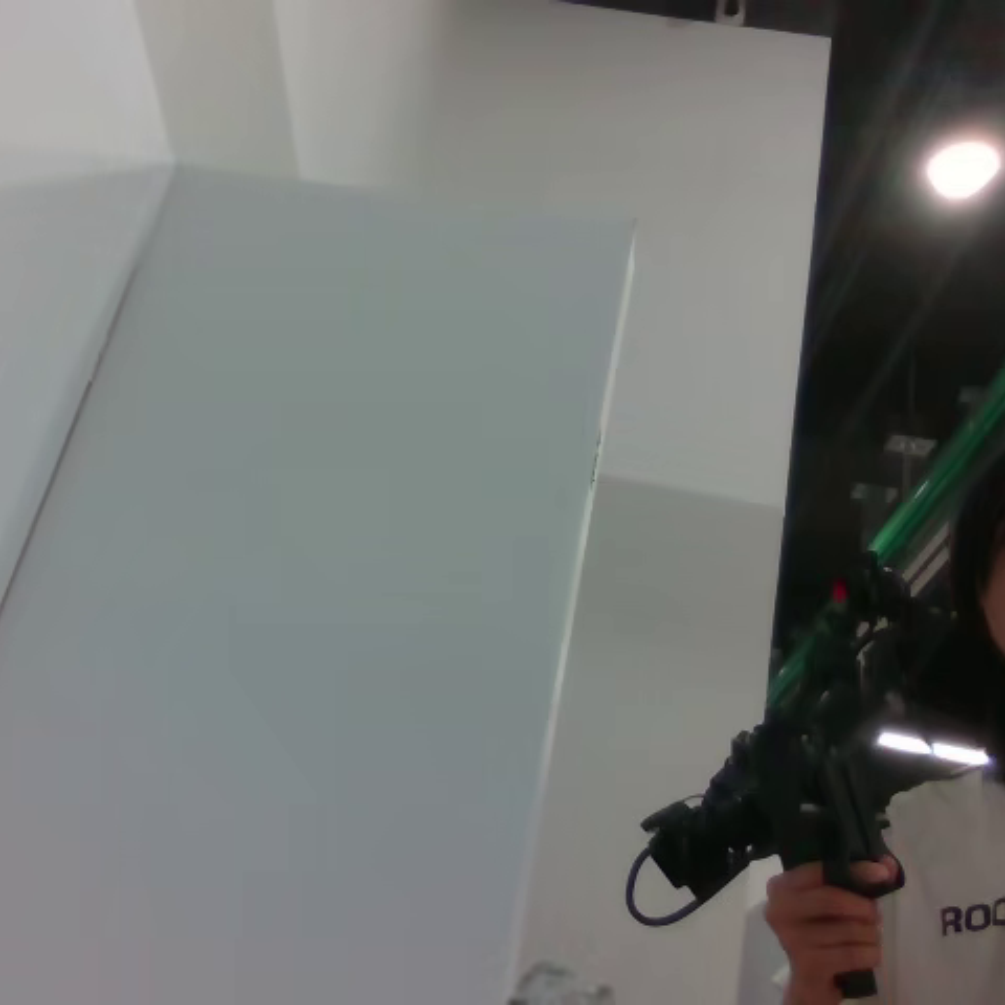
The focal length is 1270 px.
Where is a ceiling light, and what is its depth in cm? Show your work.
Position in the image: (964, 166)
Edges: (942, 146), (983, 188)
Size in pixels = √((983 − 942)² + (188 − 146)²) = 59 px
Real size ≈ 15.2 cm
Depth = focal length × real size / size in pixels = 1270 × 15.2 / 59 = 327.2 cm
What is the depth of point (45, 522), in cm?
94.4
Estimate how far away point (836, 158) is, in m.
3.736
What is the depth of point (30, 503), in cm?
93.5
